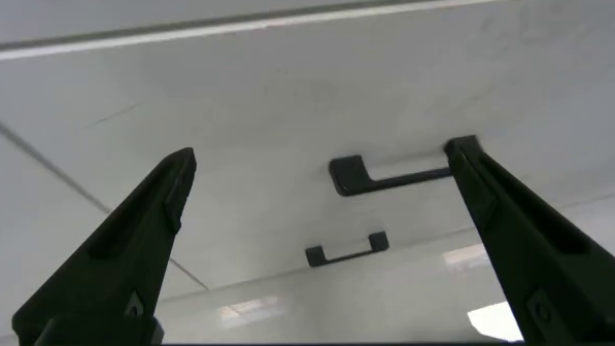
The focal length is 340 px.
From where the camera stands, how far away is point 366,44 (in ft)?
0.477

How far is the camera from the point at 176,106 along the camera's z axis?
14.7 centimetres

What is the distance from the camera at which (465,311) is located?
23.06 inches

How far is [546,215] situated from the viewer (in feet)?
0.299

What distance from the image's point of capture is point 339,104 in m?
0.176

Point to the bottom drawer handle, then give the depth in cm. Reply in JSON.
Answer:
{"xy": [378, 242], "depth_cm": 42.0}

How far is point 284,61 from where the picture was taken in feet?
0.462

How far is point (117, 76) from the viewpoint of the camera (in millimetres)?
125

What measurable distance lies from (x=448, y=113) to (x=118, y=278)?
20.1 cm

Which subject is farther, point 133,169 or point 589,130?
point 589,130

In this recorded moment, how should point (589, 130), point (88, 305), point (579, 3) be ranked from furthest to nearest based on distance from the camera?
point (589, 130)
point (579, 3)
point (88, 305)

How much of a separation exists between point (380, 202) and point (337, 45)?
0.682ft

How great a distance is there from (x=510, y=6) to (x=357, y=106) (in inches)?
3.16

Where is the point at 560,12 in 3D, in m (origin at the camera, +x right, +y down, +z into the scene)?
(0.122, -0.077, 0.164)

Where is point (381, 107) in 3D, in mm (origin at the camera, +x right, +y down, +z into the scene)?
(41, -36, 188)

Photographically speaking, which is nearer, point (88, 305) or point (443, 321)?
point (88, 305)

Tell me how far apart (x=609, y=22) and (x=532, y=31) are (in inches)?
1.95

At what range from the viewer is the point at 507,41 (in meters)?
0.170
